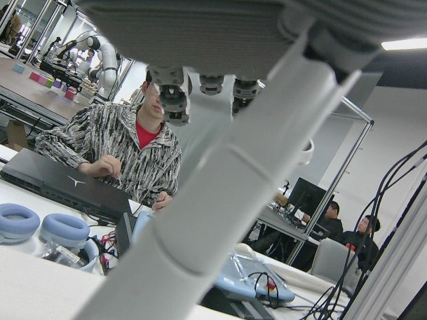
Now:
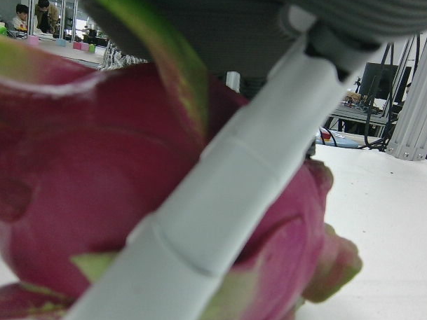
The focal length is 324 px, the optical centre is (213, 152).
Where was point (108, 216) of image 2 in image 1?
out of view
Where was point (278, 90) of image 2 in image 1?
moved
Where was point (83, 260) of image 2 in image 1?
out of view
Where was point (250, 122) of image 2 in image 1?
moved
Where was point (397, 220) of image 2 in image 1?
out of view
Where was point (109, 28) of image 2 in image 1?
on the gripper
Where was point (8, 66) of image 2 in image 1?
out of view
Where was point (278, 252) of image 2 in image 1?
out of view
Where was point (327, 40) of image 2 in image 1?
on the gripper
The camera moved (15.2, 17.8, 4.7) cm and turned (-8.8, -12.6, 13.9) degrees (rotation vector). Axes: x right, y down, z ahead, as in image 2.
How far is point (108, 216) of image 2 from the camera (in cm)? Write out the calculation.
Match in image 1: out of view, so can't triangulate
Depth by eye ≈ 7.6 cm
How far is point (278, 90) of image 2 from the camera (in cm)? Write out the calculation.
Match in image 1: it moved, so can't triangulate
Depth by eye ≈ 6.9 cm
